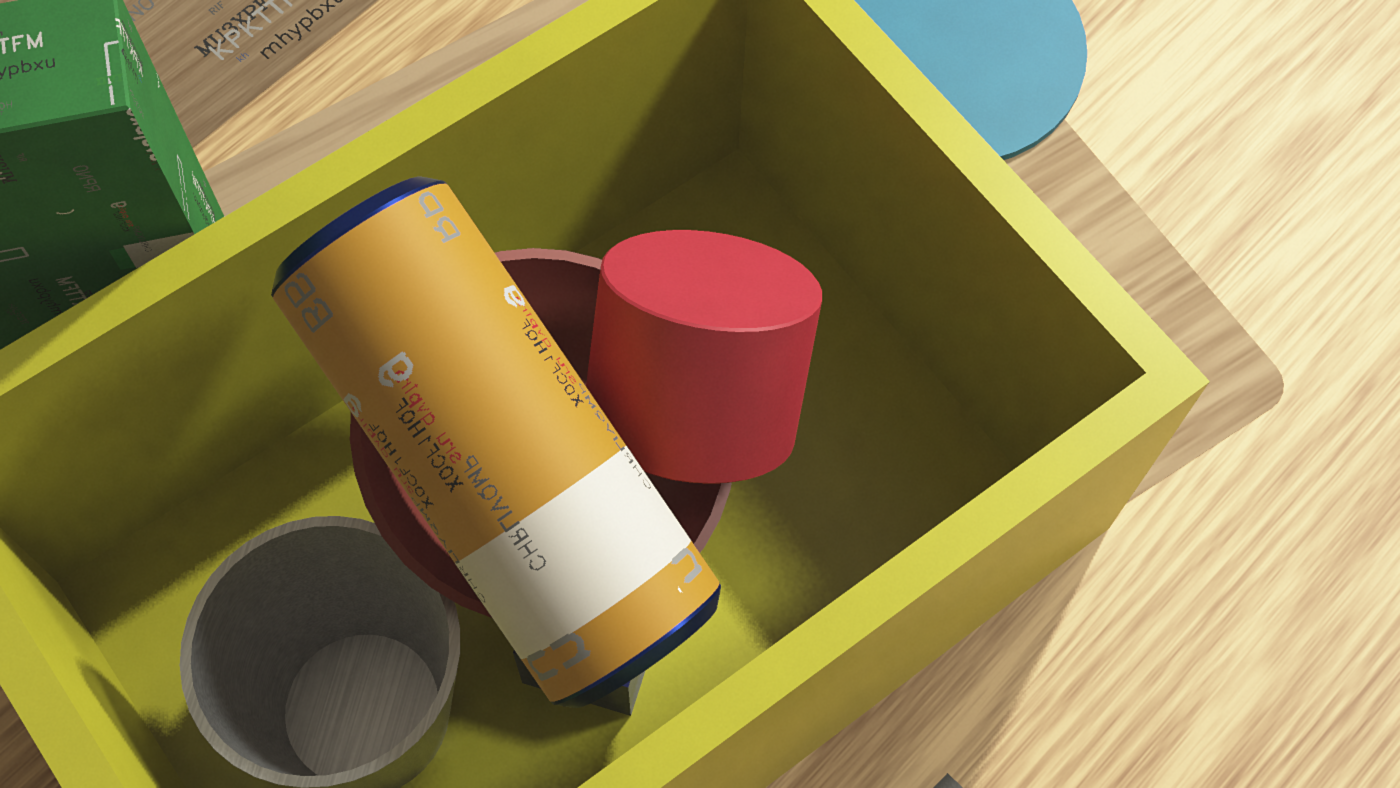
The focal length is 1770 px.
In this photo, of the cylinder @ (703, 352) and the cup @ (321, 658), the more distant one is the cup.
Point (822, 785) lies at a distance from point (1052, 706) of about 7.8 centimeters.
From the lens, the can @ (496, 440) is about 42.9 centimeters away.
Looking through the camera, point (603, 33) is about 51.9 centimeters away.
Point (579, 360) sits 53.3 centimeters from the camera.
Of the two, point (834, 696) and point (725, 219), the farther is point (725, 219).
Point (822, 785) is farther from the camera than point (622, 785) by 12.1 centimeters.
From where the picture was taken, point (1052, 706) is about 56.3 centimeters away.
